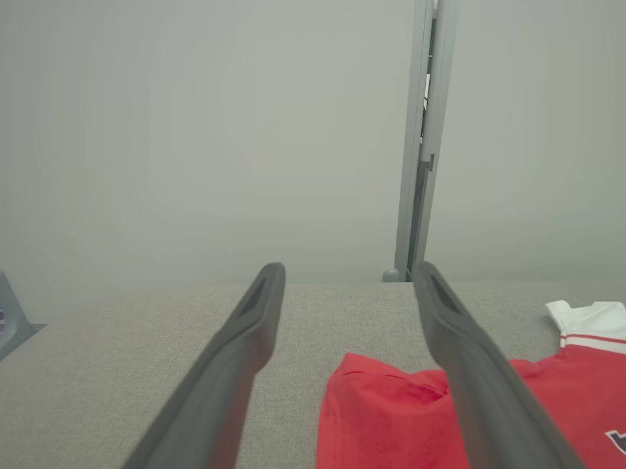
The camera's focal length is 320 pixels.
Operator: What's the depth of the spot at (284, 357) in this frame?
Robot: 316 mm
Operator: Compared with the spot at (437, 408), is the spot at (76, 305) farther from the camera?
Robot: yes
Operator: What's the z-distance of the spot at (323, 225) from the camera?
Robot: 703 mm
Operator: Tell me how far into the scene the spot at (444, 163) sits, measured from the camera.
Robot: 632 mm
Operator: What is the distance between the camera and the spot at (269, 74)?
Robot: 588 mm
Operator: Range to the spot at (154, 261)?
Robot: 779 mm
Operator: I need the actual distance from the spot at (76, 305) to the spot at (154, 261), not the on-screen one.
Robot: 257 mm
